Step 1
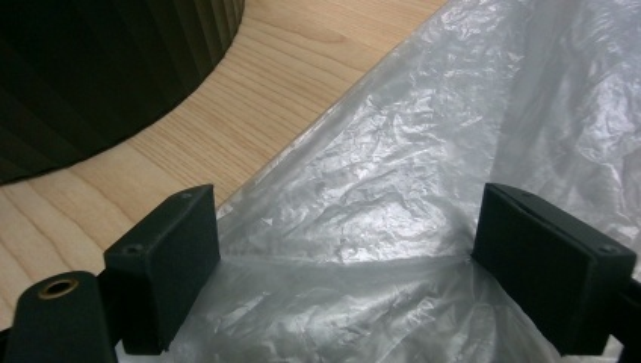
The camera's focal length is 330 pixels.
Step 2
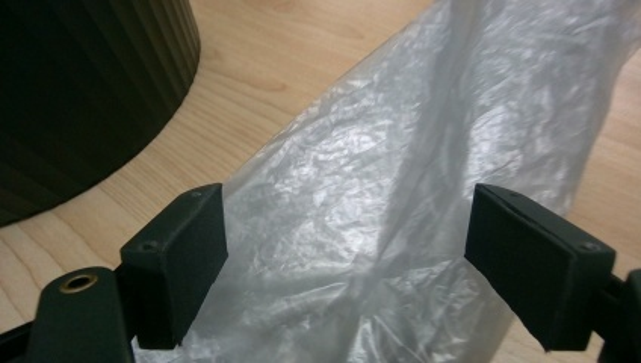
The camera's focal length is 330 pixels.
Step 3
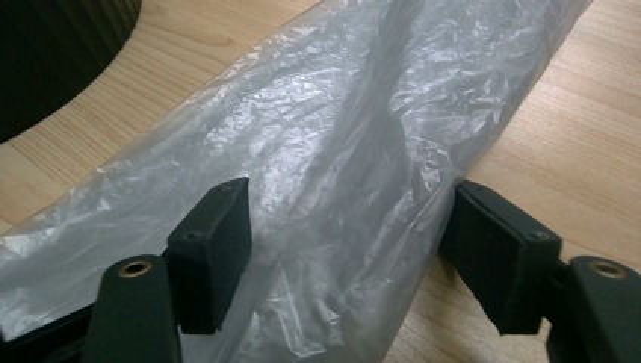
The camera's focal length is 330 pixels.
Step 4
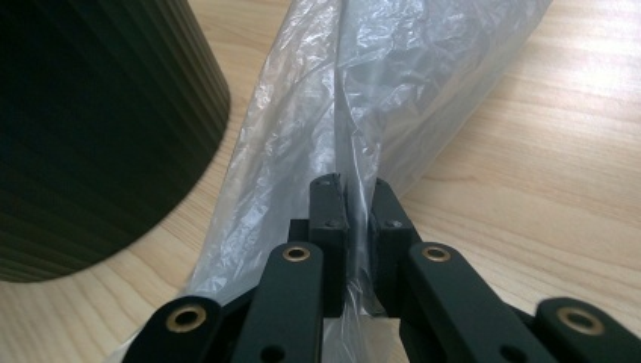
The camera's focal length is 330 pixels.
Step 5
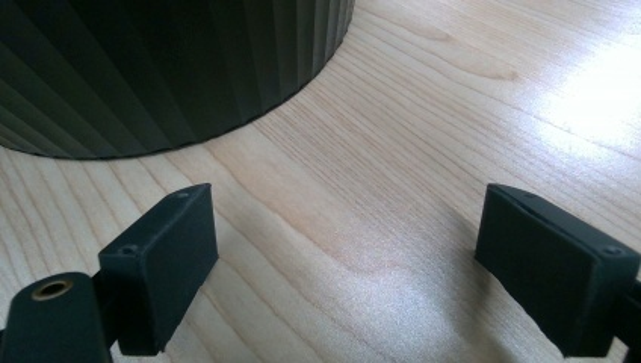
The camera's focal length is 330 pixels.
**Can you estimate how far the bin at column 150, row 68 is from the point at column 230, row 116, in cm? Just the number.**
3.2

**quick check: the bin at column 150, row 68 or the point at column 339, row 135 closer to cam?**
bin at column 150, row 68

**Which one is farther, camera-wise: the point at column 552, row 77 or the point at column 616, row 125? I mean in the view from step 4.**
point at column 552, row 77

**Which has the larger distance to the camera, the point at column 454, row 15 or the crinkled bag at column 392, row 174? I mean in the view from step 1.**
point at column 454, row 15

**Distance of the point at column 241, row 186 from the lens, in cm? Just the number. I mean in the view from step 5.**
11.1

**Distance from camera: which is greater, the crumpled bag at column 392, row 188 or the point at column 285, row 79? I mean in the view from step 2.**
point at column 285, row 79

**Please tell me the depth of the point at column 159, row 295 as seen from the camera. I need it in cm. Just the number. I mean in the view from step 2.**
6.6

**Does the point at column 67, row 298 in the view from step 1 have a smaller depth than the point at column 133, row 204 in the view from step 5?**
Yes

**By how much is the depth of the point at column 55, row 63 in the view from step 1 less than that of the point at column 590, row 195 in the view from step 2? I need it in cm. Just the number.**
4.9

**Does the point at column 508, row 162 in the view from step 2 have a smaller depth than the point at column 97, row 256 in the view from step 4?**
Yes

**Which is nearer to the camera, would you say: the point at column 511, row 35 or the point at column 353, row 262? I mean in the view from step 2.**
point at column 353, row 262

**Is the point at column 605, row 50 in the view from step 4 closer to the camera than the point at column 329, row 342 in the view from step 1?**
No

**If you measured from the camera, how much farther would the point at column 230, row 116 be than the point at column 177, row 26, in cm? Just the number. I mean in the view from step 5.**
3.3

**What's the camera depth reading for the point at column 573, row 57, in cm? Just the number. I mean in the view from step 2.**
14.7

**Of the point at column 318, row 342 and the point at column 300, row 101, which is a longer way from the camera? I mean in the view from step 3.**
point at column 300, row 101

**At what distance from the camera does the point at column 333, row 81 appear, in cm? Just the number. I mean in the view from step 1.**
13.5

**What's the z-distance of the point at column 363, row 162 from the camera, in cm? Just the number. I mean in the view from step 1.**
11.4

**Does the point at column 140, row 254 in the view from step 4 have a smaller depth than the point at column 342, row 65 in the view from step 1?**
No

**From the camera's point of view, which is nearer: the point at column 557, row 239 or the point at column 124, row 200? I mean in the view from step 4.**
point at column 557, row 239

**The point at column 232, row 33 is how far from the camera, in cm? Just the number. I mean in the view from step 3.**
16.2

